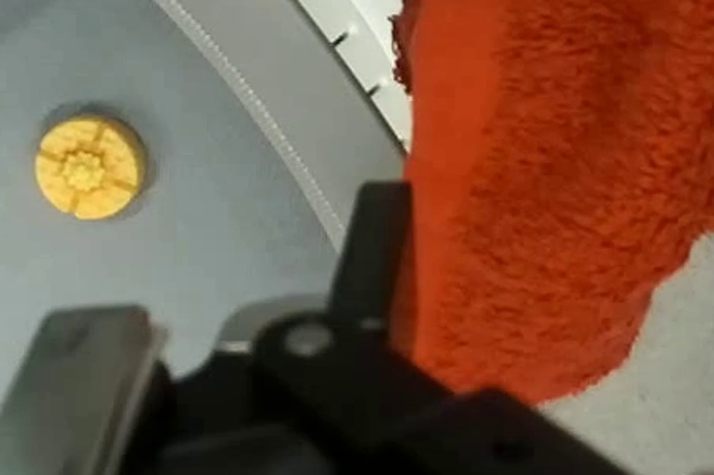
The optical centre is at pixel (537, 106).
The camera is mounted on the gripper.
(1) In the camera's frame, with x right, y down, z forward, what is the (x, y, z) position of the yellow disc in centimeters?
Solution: (-29.4, 3.4, 78.2)
